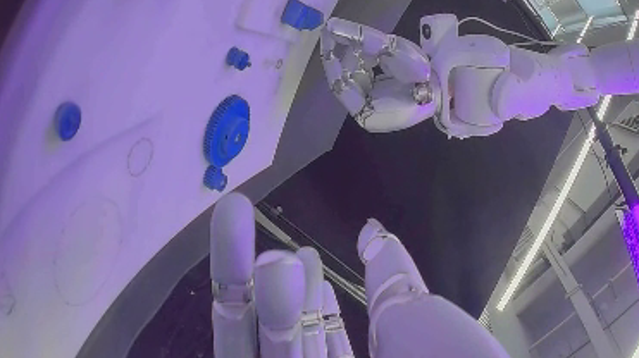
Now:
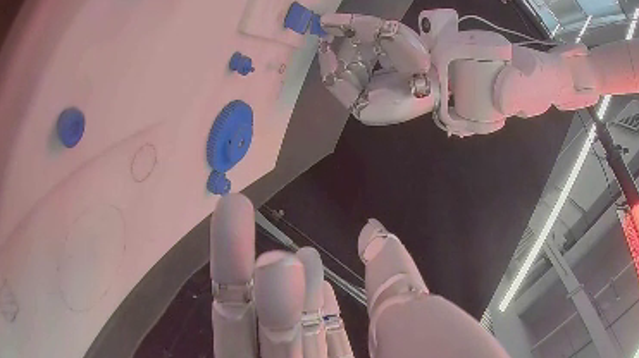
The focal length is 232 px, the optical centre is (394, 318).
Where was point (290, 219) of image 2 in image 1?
[288, 216]
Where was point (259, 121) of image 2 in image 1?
[256, 116]
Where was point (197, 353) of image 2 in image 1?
[194, 350]
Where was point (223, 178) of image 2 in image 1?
[219, 173]
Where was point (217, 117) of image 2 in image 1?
[214, 112]
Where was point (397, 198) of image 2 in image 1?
[395, 196]
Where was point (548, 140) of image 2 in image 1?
[547, 140]
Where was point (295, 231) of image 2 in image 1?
[294, 229]
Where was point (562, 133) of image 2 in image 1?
[561, 133]
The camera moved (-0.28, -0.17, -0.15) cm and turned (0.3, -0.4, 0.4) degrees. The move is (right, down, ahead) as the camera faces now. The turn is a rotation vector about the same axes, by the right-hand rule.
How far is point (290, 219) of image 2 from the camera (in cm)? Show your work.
Match in image 1: (288, 216)
Lens distortion: too large to triangulate
Depth ~ 116.5 cm
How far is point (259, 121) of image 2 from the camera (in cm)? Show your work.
Match in image 1: (256, 116)
Lens distortion: too large to triangulate
Depth ~ 21.6 cm
